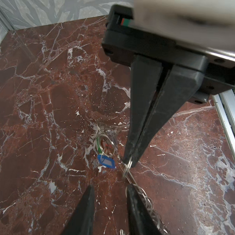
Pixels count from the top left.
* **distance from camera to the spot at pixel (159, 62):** 9cm.
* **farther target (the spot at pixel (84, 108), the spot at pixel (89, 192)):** The spot at pixel (84, 108).
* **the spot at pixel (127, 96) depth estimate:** 33cm.
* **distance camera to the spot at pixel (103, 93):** 34cm.
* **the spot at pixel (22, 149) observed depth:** 30cm.
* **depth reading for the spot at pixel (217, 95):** 30cm.
